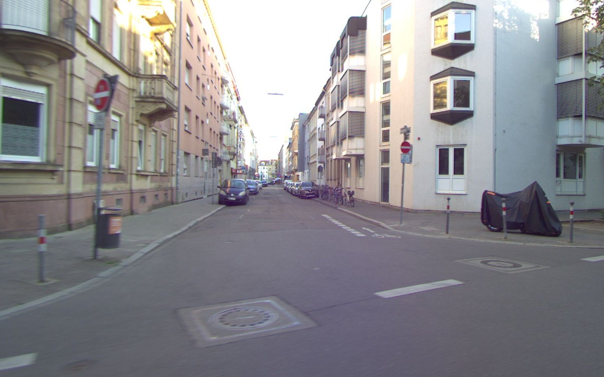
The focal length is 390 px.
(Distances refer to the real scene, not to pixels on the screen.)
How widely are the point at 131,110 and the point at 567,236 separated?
1494cm

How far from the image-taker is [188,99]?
2556 centimetres

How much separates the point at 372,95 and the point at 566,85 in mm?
10624

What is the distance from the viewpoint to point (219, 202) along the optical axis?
78.1 ft

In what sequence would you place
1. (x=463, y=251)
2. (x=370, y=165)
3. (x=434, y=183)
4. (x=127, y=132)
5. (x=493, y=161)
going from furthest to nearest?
1. (x=370, y=165)
2. (x=434, y=183)
3. (x=493, y=161)
4. (x=127, y=132)
5. (x=463, y=251)

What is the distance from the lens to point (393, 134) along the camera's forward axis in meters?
20.4

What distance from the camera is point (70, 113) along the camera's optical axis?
10422 mm

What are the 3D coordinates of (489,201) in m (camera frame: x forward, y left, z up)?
(11.56, -5.74, -0.38)

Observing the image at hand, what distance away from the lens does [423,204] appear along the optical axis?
17684mm

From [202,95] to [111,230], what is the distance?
2496 centimetres

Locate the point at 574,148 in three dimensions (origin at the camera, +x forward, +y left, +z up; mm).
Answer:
(19427, -14216, 2001)

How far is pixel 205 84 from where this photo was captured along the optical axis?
105 feet

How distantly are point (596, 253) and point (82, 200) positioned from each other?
41.8 ft

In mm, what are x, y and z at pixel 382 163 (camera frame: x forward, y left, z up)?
(23464, -4947, 1511)

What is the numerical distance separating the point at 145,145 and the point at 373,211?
10304 millimetres

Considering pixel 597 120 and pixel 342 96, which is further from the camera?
pixel 342 96

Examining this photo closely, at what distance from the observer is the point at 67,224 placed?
10254 mm

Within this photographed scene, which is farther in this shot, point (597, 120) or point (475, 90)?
point (597, 120)

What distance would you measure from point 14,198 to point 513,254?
10.7 m

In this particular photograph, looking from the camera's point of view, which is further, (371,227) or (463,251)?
(371,227)

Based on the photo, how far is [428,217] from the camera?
14571 mm

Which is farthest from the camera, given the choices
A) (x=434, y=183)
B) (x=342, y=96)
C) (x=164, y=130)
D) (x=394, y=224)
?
(x=342, y=96)

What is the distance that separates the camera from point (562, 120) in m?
18.1
